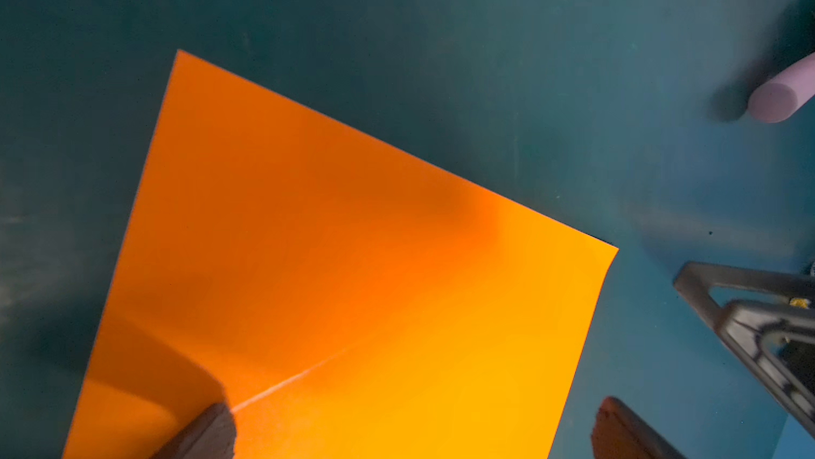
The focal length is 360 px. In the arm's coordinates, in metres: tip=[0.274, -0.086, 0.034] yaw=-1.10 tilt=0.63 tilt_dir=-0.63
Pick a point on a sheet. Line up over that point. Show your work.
Sheet: pixel (350, 278)
Where the gripper would land: (366, 356)
Gap right in the image: about -0.004 m
Gap up in the image: about 0.026 m
Image right, in the arm's axes = (cos(yaw), sin(yaw)) = (cos(-1.10), sin(-1.10)) = (0.454, -0.891)
Image up, in the arm's axes = (-sin(yaw), cos(yaw)) = (0.891, 0.454)
Move = gap right * image right + gap up * image up = -0.004 * (0.454, -0.891) + 0.026 * (0.891, 0.454) = (0.021, 0.015) m
New position = tip + move = (0.274, -0.086) + (0.021, 0.015) = (0.295, -0.071) m
Distance to move = sqrt(0.021^2 + 0.015^2) = 0.026 m
Lined up already (within 0.02 m)? 0.026 >= 0.02, so no
